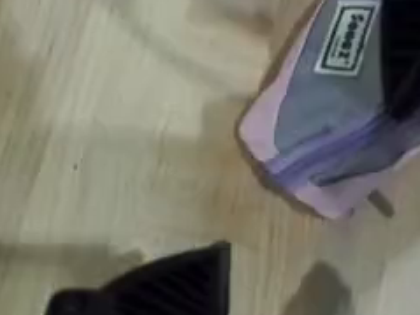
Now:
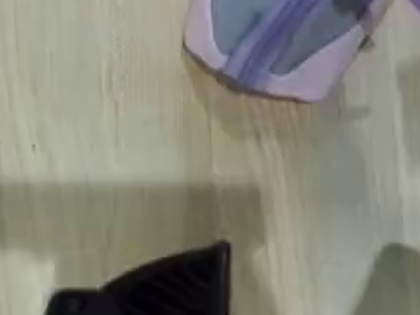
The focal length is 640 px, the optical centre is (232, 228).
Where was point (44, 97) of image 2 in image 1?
[101, 128]
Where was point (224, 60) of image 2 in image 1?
[272, 155]
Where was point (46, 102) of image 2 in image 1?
[101, 133]
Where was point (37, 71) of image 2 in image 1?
[103, 104]
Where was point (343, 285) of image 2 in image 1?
out of view
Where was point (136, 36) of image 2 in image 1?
[197, 108]
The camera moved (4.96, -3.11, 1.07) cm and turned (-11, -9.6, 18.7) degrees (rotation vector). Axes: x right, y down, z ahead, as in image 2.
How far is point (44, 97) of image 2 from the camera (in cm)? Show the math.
Same point in image 1: (101, 128)
Lens distortion: small
Corrected for the turn = (101, 128) rotated by (11, 9.6, -18.7) degrees = (160, 35)
Disparity in x = 160 - 44 = 116 px
Pixels from centre = 160 - 232 = -72 px
Depth = (focal length * move right - pixels from centre * move ahead) / disparity = (640 * 4.96 - (-72) * 1.07) / 116 = (3174.4 - (-77.04)) / 116 = 3251.44 / 116 = 28.0 cm
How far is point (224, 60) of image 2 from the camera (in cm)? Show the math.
Same point in image 1: (272, 155)
Lens distortion: small
Corrected for the turn = (272, 155) rotated by (11, 9.6, -18.7) degrees = (336, -3)
Disparity in x = 336 - 224 = 112 px
Pixels from centre = 336 - 232 = 104 px
Depth = (focal length * move right - pixels from centre * move ahead) / disparity = (640 * 4.96 - 104 * 1.07) / 112 = (3174.4 - 111.28) / 112 = 3063.12 / 112 = 27.3 cm
